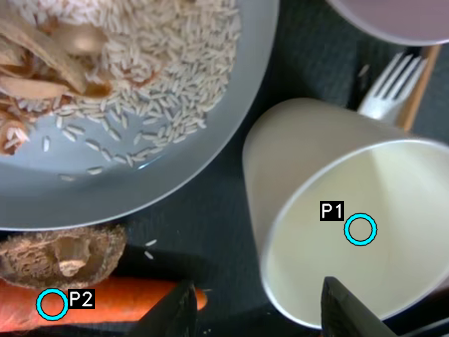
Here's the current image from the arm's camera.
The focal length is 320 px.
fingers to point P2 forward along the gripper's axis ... 0.043 m.
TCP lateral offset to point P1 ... Right by 0.045 m.
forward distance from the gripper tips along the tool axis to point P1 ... 0.050 m.
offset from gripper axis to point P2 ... Left by 0.102 m, down by 0.051 m.
